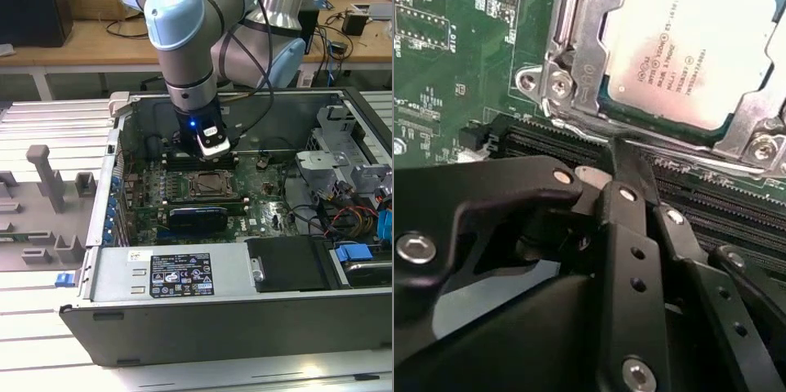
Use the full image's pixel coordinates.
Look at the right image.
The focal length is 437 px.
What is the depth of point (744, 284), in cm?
11.2
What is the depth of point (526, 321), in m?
0.075
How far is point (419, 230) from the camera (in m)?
0.076
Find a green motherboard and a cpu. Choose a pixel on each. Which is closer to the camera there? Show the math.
Green motherboard: at (442, 48), depth ≈ 15.5 cm
Cpu: at (694, 42), depth ≈ 12.6 cm
Compare the depths: 12.6 < 15.5
Closer to the camera: cpu
